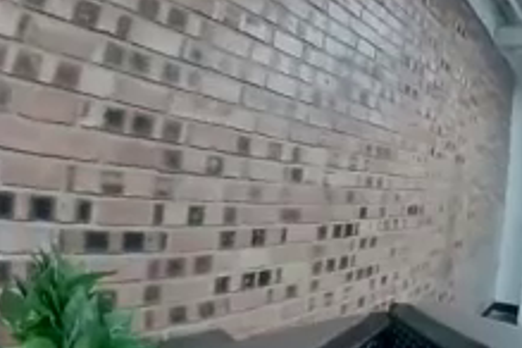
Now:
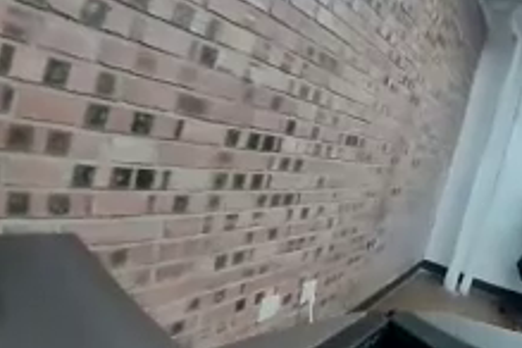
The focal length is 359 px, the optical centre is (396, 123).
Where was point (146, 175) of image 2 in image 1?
[265, 274]
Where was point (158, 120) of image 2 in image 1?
[269, 232]
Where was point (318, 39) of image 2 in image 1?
[373, 136]
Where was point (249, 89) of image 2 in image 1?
[328, 191]
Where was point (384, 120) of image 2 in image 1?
[437, 184]
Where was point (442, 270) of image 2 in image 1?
[513, 309]
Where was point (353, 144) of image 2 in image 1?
[415, 212]
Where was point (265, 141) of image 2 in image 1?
[346, 229]
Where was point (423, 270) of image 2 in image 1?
[495, 312]
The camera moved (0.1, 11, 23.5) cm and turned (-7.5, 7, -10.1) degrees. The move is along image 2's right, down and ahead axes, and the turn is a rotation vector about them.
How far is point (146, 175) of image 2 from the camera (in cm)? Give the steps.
Match in image 1: (265, 274)
Lens distortion: too large to triangulate
Depth by eye ≈ 68.3 cm
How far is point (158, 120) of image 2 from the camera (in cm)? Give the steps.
Match in image 1: (269, 232)
Lens distortion: too large to triangulate
Depth by eye ≈ 68.4 cm
